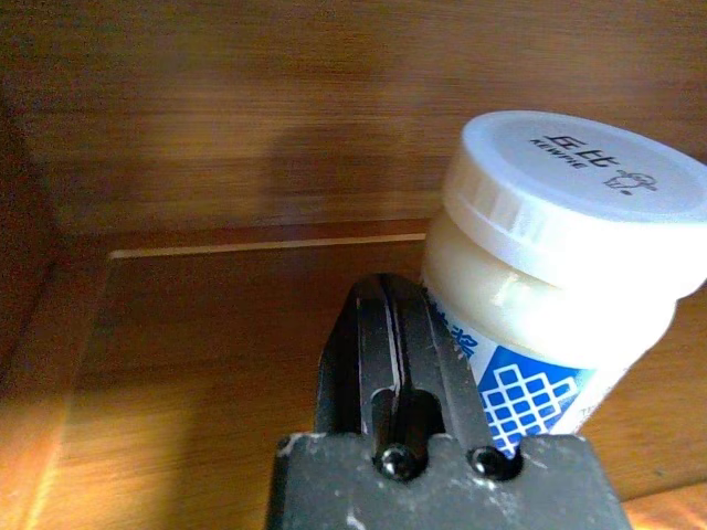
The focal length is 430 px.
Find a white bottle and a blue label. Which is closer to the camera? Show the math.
White bottle: pixel (566, 248), depth ≈ 6.5 cm
Blue label: pixel (526, 392), depth ≈ 8.8 cm
Compare the depths: 6.5 < 8.8
Answer: white bottle
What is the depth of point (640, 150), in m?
0.089
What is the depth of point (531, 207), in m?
0.065
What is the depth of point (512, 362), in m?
0.084
